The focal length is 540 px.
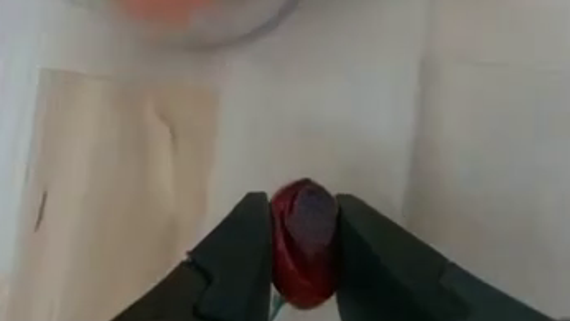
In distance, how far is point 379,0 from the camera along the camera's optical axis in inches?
4.84

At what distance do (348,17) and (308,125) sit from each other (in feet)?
0.09

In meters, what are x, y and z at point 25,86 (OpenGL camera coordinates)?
(-0.062, 0.018, -0.123)

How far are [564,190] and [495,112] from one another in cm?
2.3

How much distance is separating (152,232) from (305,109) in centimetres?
4.5

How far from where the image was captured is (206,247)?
0.262 feet

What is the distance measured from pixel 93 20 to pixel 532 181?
0.353 feet

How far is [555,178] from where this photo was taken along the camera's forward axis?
0.12 meters

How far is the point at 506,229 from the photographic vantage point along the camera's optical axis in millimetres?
122

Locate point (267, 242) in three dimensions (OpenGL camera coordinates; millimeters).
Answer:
(-3, -13, -85)

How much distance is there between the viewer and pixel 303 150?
123mm

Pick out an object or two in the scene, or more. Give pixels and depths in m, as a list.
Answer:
- small dark red berry [302,244]: 0.100 m

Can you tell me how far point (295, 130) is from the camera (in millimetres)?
123

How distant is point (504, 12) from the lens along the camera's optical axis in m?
0.12

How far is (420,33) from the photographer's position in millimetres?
123
